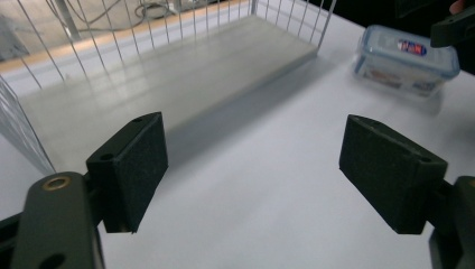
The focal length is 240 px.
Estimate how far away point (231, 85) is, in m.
0.316
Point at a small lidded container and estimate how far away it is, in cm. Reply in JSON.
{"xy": [404, 61], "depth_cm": 32.0}
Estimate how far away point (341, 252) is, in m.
0.204
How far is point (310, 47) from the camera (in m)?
0.396
